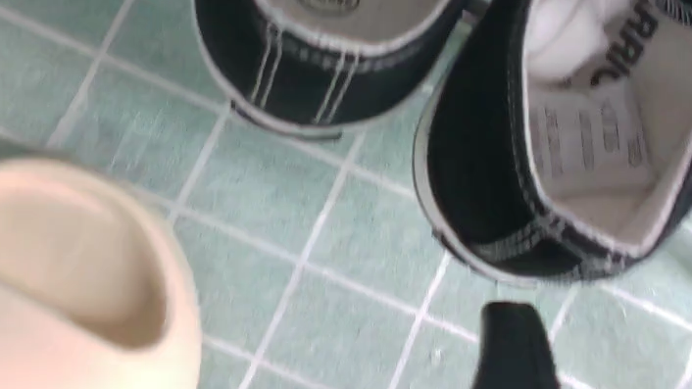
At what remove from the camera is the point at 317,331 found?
1.051ft

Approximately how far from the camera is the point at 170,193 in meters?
0.31

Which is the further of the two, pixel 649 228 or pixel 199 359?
pixel 199 359

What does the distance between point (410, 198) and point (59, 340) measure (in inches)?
5.10

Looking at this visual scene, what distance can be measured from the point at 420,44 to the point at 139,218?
0.15m

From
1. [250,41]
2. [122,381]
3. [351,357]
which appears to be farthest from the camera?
[351,357]

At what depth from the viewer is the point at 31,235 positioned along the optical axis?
29.7cm

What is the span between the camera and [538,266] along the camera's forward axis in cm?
21.4

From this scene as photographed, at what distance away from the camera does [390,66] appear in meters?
0.18

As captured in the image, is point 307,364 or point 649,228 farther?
point 307,364

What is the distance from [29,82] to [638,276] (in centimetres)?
23.1

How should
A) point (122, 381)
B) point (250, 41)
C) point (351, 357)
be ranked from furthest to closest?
point (351, 357) > point (122, 381) > point (250, 41)

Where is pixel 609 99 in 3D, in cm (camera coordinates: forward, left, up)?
(20.7, -6.2, 2.2)

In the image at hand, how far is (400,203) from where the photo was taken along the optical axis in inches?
12.75

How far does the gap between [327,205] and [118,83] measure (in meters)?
0.09

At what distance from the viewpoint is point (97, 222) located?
11.68 inches

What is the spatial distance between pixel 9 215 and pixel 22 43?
0.06 meters

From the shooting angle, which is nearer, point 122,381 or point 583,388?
point 122,381

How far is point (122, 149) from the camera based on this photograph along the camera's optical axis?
0.31 m

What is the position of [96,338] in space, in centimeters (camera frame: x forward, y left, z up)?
(27.3, 7.5, -4.4)

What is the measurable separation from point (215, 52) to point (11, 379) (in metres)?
0.12

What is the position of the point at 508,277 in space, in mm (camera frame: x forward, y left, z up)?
(229, -42, -21)

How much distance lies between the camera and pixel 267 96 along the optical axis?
19.0 cm
